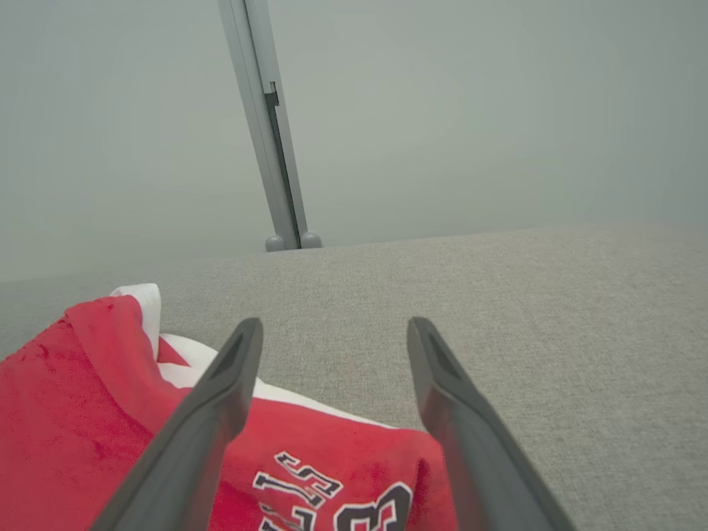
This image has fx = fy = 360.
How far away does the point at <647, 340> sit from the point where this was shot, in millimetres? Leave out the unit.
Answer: 233
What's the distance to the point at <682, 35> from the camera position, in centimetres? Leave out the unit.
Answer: 56.4
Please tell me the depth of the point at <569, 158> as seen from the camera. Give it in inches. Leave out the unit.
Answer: 25.8
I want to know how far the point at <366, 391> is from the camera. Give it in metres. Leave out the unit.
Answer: 0.208
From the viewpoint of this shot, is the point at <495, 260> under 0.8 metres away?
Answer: yes
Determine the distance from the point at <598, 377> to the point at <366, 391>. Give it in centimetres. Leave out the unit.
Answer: 13.2
